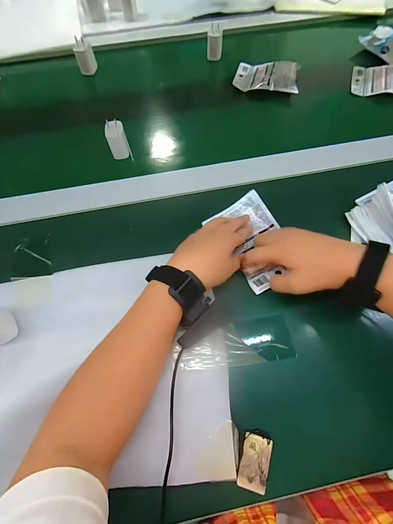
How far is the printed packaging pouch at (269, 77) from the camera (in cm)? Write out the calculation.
Edge pixels: (234, 75), (296, 77)
True size ≈ 13.0 cm
Apparent size = √((296 − 234)² + (77 − 75)²) = 62 px
Focal length ≈ 260 px
Depth = focal length × true size ÷ apparent size = 260 × 13.0 ÷ 62 = 54.5 cm
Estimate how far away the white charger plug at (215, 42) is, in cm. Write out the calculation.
Edge pixels: (214, 23), (214, 61)
True size ≈ 8.5 cm
Apparent size = 61 − 23 = 38 px
Depth = focal length × true size ÷ apparent size = 260 × 8.5 ÷ 38 = 58.2 cm
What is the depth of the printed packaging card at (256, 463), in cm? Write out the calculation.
Edge pixels: (258, 433), (248, 490)
True size ≈ 6.3 cm
Apparent size = √((258 − 248)² + (490 − 433)²) = 58 px
Depth = focal length × true size ÷ apparent size = 260 × 6.3 ÷ 58 = 28.2 cm
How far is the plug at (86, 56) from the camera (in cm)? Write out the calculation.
Edge pixels: (75, 36), (90, 76)
True size ≈ 9.1 cm
Apparent size = √((90 − 75)² + (76 − 36)²) = 43 px
Depth = focal length × true size ÷ apparent size = 260 × 9.1 ÷ 43 = 55.0 cm
